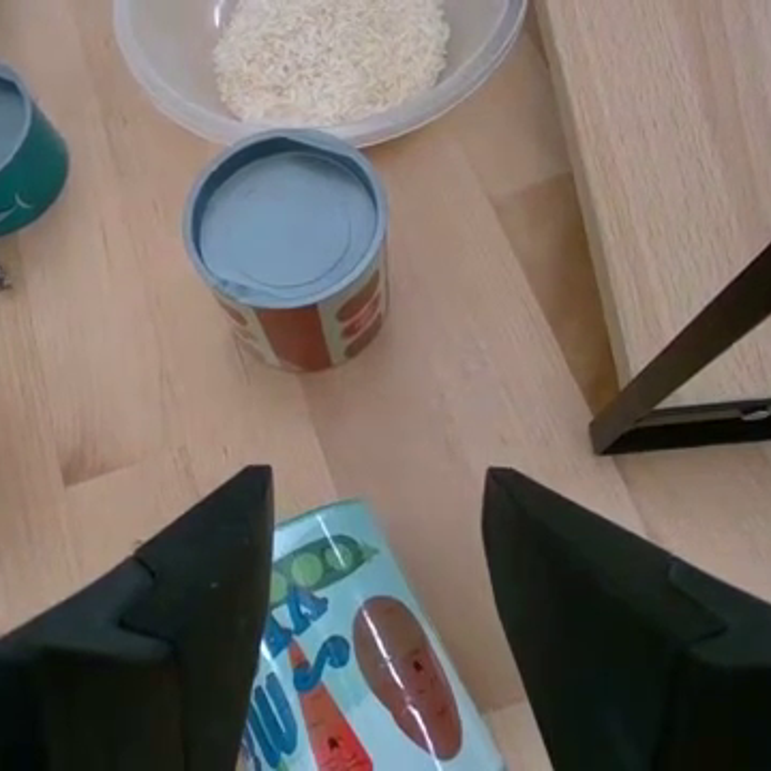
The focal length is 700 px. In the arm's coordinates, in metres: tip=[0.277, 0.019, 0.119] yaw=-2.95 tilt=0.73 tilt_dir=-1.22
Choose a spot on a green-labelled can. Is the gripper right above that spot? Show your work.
Green-labelled can: pixel (354, 641)
Spot straight below the gripper: (404, 565)
Offset right in the image ≈ -0.013 m
Offset up in the image ≈ -0.019 m
Image right, in the arm's axes = (cos(yaw), sin(yaw)) = (cos(-2.95), sin(-2.95)) = (-0.982, -0.190)
Image up, in the arm's axes = (-sin(yaw), cos(yaw)) = (0.190, -0.982)
Move = offset right * image right + offset up * image up = -0.013 * (-0.982, -0.190) + (-0.019) * (0.190, -0.982) = (0.009, 0.021) m
New position = tip + move = (0.277, 0.019) + (0.009, 0.021) = (0.286, 0.040) m
Distance to move = sqrt(0.009^2 + 0.021^2) = 0.023 m
Lined up (within 0.02 m)? 0.023 >= 0.02, so no
